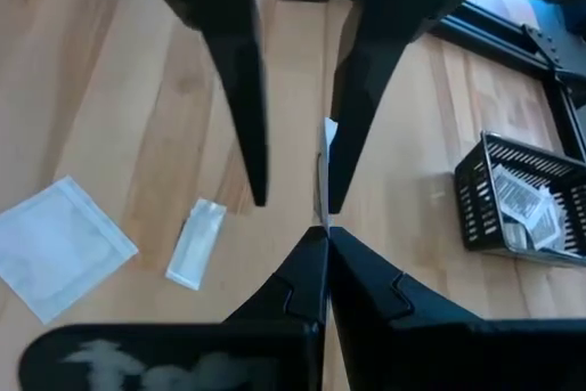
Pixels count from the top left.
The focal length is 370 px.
Q1. In a mirror-image copy of this photo, is the printed white square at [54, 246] to the right or left of the small white packet at [201, 230]?
A1. Right

Q2. After an up-down flip of the picture, where would the printed white square sit relative to the small white packet at [201, 230]: left or right?
A2. Left

